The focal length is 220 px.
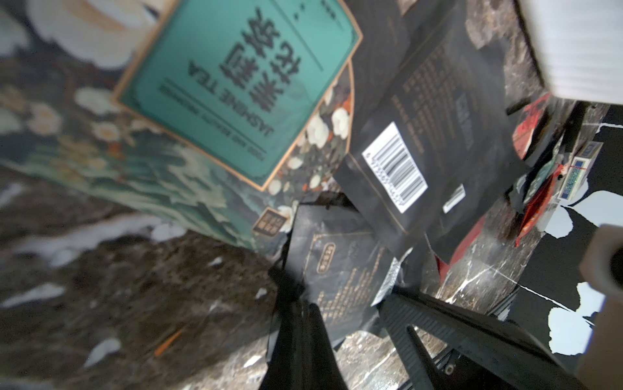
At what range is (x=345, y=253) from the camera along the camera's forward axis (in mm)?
92

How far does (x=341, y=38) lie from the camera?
0.061m

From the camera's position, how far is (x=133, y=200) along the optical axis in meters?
0.052

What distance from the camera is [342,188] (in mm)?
81

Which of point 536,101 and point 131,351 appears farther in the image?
point 536,101

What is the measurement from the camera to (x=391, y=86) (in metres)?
0.076

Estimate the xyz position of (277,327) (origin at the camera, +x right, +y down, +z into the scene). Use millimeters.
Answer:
(-12, 54, 91)

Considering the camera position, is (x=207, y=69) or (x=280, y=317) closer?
(x=207, y=69)

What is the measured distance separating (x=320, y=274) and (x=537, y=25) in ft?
0.533

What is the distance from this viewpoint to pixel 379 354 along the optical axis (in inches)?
6.86

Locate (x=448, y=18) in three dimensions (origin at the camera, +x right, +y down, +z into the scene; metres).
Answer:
(0.055, -0.061, 0.084)

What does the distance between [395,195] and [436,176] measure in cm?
2.4

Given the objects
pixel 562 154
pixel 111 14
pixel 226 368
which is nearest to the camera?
pixel 111 14

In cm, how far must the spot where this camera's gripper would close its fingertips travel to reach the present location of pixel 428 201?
7.4

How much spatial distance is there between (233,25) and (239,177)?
1.32 inches

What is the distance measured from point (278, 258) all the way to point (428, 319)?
79 millimetres

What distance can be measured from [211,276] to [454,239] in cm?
14.2

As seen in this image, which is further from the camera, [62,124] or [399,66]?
[399,66]

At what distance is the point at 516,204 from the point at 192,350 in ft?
1.075

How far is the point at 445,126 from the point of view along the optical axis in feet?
0.300

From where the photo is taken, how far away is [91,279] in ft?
0.170

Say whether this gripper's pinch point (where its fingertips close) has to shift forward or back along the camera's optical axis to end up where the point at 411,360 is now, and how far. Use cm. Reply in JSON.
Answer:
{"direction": "forward", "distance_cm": 1.8}

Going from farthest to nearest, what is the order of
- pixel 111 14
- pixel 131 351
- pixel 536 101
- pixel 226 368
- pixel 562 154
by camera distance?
pixel 562 154
pixel 536 101
pixel 226 368
pixel 131 351
pixel 111 14

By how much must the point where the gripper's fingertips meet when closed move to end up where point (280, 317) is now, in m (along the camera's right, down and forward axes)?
(-0.010, -0.001, -0.006)

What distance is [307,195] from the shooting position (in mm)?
77

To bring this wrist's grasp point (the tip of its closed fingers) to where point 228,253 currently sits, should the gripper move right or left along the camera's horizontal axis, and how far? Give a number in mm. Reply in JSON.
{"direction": "left", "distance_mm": 25}

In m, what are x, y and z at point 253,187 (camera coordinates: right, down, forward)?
(-0.015, -0.001, 0.065)
